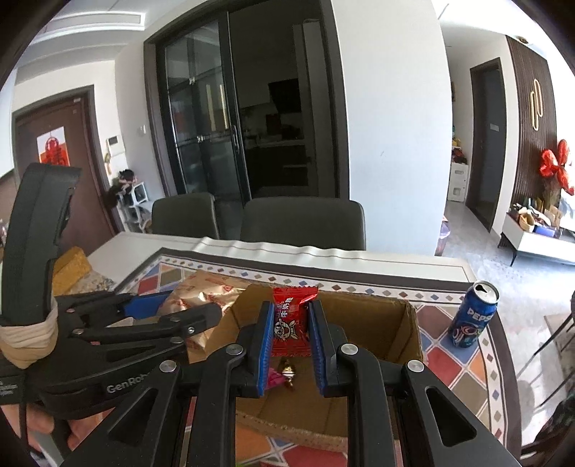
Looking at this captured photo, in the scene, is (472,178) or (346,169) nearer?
(346,169)

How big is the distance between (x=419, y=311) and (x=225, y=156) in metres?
1.583

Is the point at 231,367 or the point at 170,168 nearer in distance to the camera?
the point at 231,367

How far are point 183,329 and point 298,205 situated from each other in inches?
21.52

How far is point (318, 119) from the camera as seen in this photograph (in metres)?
1.241

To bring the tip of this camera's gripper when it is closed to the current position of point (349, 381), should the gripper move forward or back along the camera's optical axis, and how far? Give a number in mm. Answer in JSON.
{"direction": "back", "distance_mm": 65}

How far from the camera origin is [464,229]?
1958 mm

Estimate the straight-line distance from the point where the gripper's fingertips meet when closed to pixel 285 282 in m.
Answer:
0.364

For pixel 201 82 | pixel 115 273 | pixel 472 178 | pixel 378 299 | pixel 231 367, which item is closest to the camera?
pixel 231 367

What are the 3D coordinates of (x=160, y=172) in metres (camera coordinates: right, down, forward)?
(-1.134, -0.655, 1.616)

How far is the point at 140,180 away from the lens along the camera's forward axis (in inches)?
67.97

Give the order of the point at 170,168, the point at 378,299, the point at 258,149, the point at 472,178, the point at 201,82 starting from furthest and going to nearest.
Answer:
1. the point at 258,149
2. the point at 472,178
3. the point at 170,168
4. the point at 201,82
5. the point at 378,299

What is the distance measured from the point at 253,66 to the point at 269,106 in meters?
0.783

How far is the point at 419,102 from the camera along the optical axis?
32.51 inches

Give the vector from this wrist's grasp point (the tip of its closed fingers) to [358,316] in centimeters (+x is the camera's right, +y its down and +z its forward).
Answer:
(7.4, 4.0, 10.2)

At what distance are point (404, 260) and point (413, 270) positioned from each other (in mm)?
46

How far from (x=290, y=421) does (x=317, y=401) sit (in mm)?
47

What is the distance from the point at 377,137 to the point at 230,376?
4.067ft

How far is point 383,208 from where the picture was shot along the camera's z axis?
1.213 meters

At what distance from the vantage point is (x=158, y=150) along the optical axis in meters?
1.510

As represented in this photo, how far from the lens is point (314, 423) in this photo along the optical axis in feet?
0.720

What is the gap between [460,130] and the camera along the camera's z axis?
92.50 inches

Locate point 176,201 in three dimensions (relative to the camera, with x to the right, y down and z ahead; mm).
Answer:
(-482, -196, 838)

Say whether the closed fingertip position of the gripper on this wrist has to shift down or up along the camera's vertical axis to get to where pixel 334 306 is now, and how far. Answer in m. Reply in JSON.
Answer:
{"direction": "down", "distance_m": 0.028}

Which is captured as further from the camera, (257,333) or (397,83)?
(397,83)

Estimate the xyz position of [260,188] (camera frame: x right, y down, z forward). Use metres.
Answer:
(-0.488, -0.951, 3.453)

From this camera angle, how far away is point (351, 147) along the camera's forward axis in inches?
42.91
